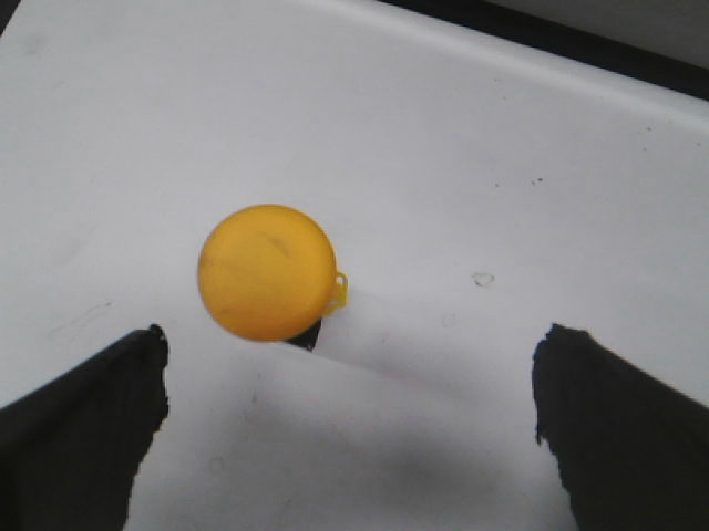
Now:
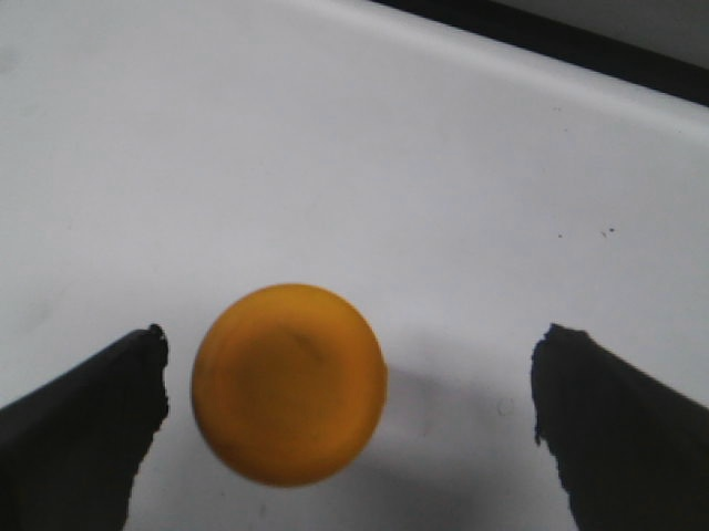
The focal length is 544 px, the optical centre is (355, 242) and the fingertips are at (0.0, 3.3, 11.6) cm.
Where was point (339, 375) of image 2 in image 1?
[302, 265]
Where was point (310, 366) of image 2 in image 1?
[281, 260]
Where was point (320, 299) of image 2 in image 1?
[288, 213]
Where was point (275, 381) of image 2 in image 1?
[256, 268]
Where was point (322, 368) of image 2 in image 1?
[289, 260]
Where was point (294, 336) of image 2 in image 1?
[269, 238]
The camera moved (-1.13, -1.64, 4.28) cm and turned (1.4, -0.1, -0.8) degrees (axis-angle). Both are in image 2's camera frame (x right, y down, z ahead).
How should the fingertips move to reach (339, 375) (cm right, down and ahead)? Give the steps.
In image 1: (302, 265)
Lens distortion: small
Corrected for the turn = (302, 265) rotated by (-1.4, 0.1, 0.8) degrees = (302, 278)
Parallax in y = 278 - 375 = -97 px
Pixels from centre = 278 - 242 = 36 px
Depth = (focal length × move down - pixels from centre × move ahead) / parallax = (544 × (-1.64) - 36 × 4.28) / (-97) = (-892.16 - 154.08) / (-97) = -1046.24 / (-97) = 10.8 cm
Right of the camera = (x - centre x) × depth / focal length = (339 - 355) × 10.8 / 544 = -0.3 cm
Down from the camera = (y - centre y) × depth / focal length = (375 - 242) × 10.8 / 544 = 2.6 cm
Offset = (right, down, depth) - fingertips = (-0.3, 2.6, 10.8) - (0.0, 3.3, 11.6) = (-0.3, -0.7, -0.8) cm
Between the fingers? yes
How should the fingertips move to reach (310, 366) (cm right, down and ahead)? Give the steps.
In image 1: (281, 260)
Lens distortion: small
Corrected for the turn = (281, 260) rotated by (-1.4, 0.1, 0.8) degrees = (282, 272)
Parallax in y = 272 - 366 = -94 px
Pixels from centre = 272 - 242 = 30 px
Depth = (focal length × move down - pixels from centre × move ahead) / parallax = (544 × (-1.64) - 30 × 4.28) / (-94) = (-892.16 - 128.4) / (-94) = -1020.56 / (-94) = 10.9 cm
Right of the camera = (x - centre x) × depth / focal length = (310 - 355) × 10.9 / 544 = -0.9 cm
Down from the camera = (y - centre y) × depth / focal length = (366 - 242) × 10.9 / 544 = 2.5 cm
Offset = (right, down, depth) - fingertips = (-0.9, 2.5, 10.9) - (0.0, 3.3, 11.6) = (-0.9, -0.8, -0.7) cm
Between the fingers? yes
